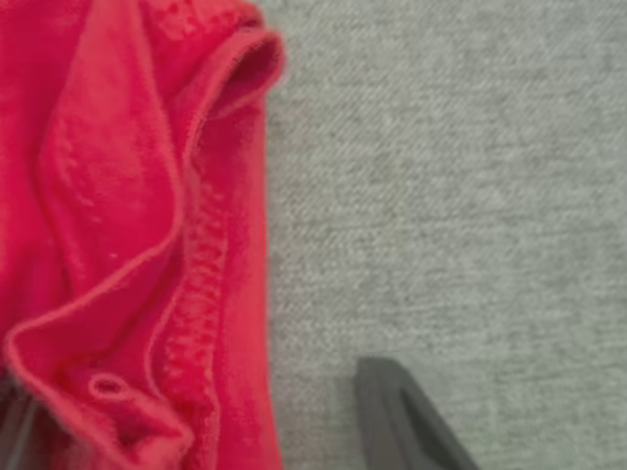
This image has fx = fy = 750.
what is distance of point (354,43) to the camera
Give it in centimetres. Approx. 12 centimeters
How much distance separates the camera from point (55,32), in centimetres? Approx. 10 centimeters
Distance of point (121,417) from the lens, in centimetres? Approx. 8 centimeters
